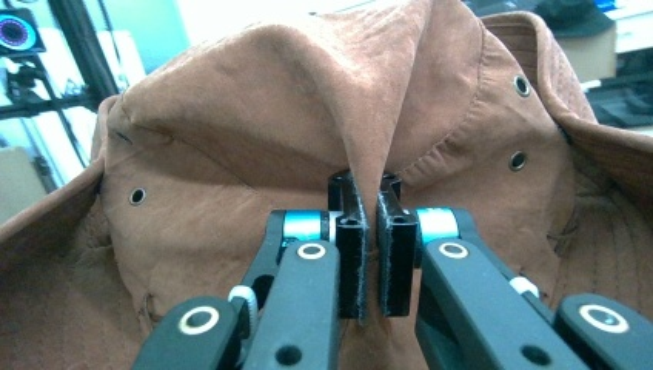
distance camera to the surface at (649, 121):
2.1 m.
the surface at (26, 77) depth (from camera):
1.2 m.
depth of the surface at (629, 53):
2.1 m.
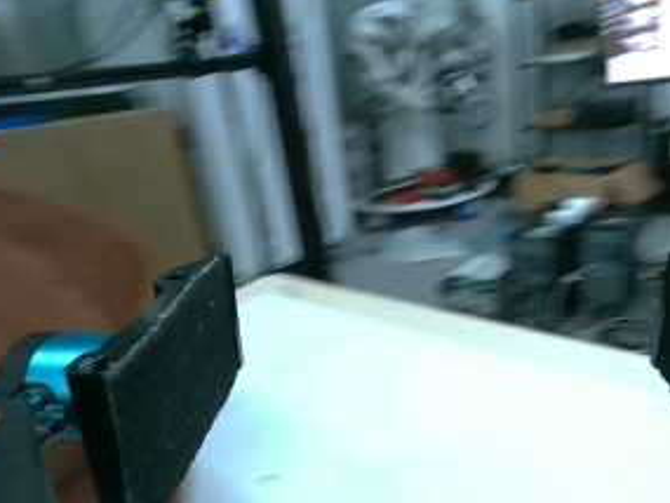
distance camera to the surface at (473, 483):
0.4 m.
the surface at (548, 447) depth (from camera):
0.4 m.
depth of the surface at (280, 118):
1.5 m.
